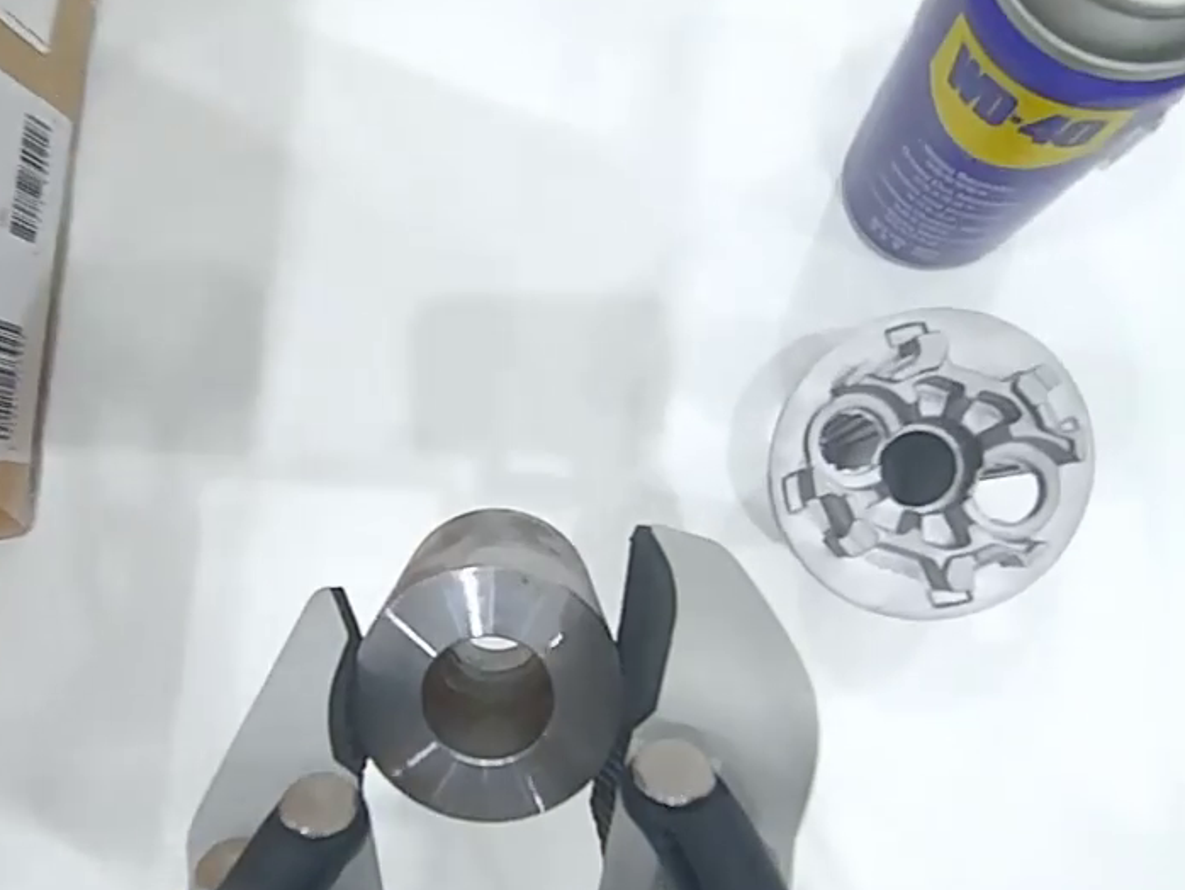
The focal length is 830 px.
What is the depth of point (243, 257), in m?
0.234
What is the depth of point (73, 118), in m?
0.238
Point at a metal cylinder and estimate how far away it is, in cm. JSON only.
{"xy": [488, 736], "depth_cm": 10.6}
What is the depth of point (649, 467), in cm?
21.9
